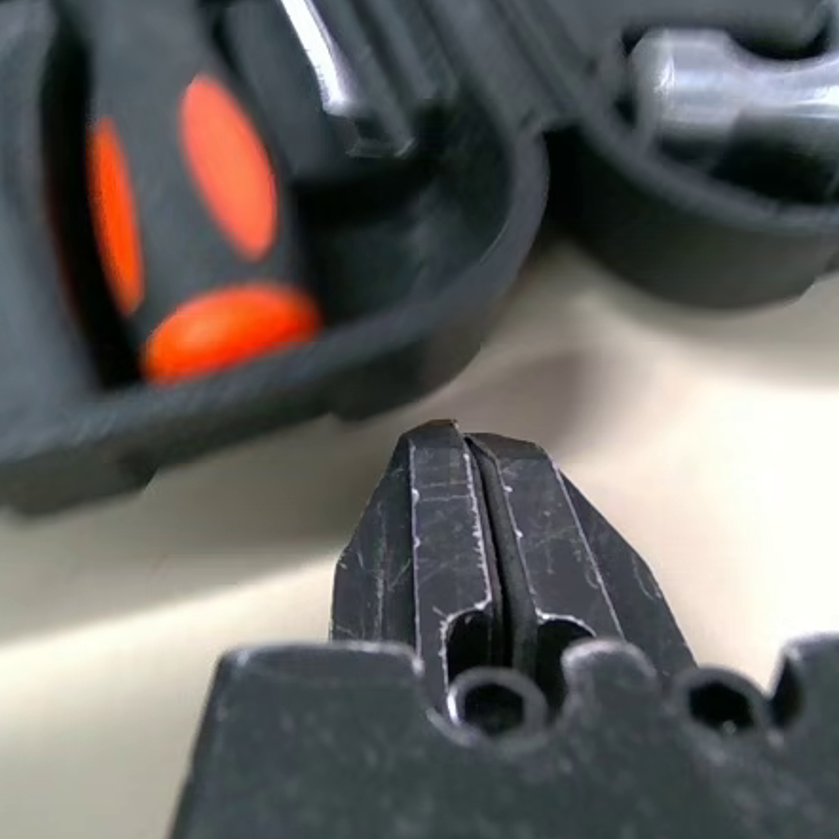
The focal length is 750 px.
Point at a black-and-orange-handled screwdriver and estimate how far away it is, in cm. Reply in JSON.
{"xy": [188, 204], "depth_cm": 9.9}
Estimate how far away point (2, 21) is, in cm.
11.5
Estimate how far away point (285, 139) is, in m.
0.111
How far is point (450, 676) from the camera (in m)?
0.063
